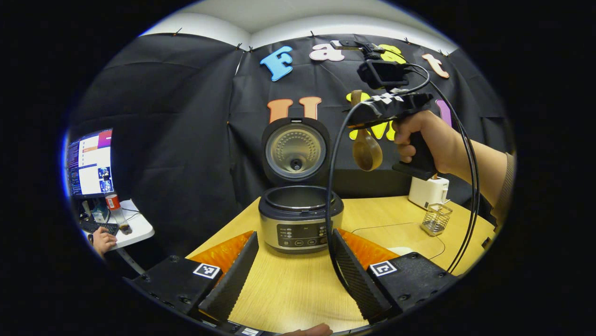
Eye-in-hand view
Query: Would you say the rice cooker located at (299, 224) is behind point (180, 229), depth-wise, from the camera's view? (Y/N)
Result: N
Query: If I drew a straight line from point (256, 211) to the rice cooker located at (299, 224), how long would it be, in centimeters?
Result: about 36.9 cm
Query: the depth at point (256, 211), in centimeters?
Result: about 60.3 cm
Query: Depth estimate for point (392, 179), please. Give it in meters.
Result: about 0.660 m
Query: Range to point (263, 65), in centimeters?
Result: about 79.2 cm
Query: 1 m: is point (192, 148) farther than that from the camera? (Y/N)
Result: N
